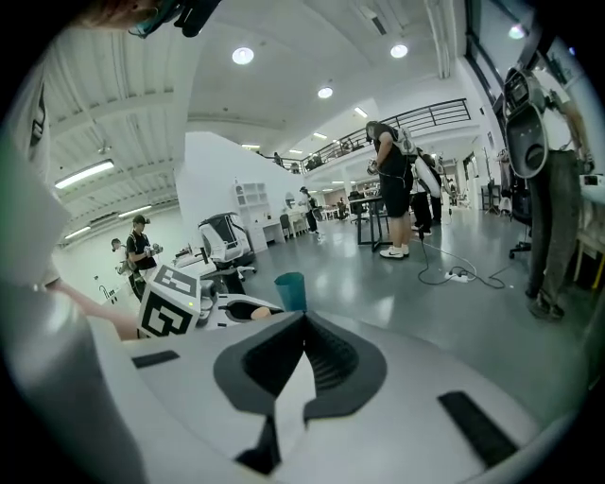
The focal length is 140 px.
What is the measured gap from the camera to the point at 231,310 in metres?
0.206

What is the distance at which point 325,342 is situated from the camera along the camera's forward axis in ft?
0.247

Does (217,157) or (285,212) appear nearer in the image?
(217,157)

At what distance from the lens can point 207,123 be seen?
15.452ft

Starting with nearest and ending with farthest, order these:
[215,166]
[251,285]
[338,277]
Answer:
[338,277]
[251,285]
[215,166]

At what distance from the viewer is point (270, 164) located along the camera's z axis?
4.657 m

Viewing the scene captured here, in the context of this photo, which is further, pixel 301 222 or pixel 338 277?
pixel 301 222

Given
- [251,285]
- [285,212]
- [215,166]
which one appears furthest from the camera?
[285,212]

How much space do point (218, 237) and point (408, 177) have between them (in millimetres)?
2477

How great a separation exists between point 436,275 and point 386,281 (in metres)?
0.501

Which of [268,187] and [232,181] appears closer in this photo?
[232,181]

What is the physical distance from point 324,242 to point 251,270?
5.605ft

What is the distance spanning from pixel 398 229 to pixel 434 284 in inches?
30.33

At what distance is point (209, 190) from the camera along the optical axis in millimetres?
2997

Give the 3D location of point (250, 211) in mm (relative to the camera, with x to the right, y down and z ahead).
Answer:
(-1607, -892, 4014)

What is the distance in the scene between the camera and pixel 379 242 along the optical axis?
2132 millimetres

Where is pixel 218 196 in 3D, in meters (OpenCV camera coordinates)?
(-2.175, -1.153, 3.225)

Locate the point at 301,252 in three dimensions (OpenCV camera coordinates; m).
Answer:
(-0.070, 0.232, 2.890)

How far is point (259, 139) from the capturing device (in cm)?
728.2

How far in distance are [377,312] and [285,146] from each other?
976.2 cm

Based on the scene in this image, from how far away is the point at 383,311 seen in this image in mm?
897

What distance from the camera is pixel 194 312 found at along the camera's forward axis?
126 mm

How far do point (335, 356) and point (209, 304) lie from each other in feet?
0.612
